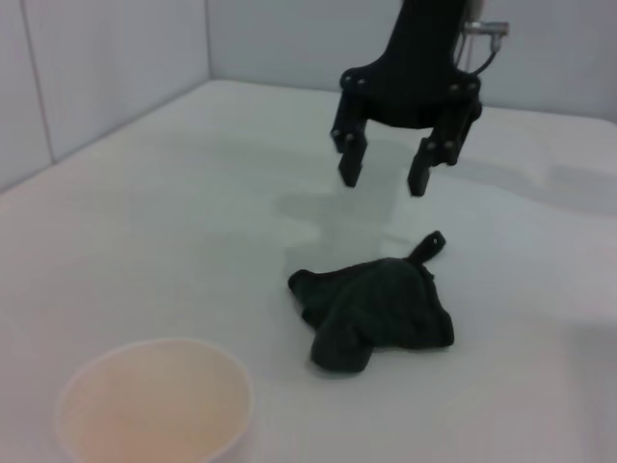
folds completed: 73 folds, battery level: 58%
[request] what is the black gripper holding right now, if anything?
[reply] the black gripper isn't holding anything.
[request] Of the two, the table near column 384, row 178 and point column 428, row 417, which is closest to the camera?
[reply] point column 428, row 417
[request] Under 1400 mm from the camera, point column 563, row 78? Answer yes or no.
[reply] yes
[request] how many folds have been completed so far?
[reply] 73 folds have been completed so far.
[request] Compute the depth of point column 124, row 122 in camera coordinates. (Unit: millimeters) Leave out the unit.
[reply] 718
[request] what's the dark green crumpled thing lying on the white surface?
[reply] it looks like a small piece of dark green cloth.
[request] Can you measure point column 67, row 311 to the table near column 384, row 178? (Unit: millimeters) Leave out the unit.
[reply] 341
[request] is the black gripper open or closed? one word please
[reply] open
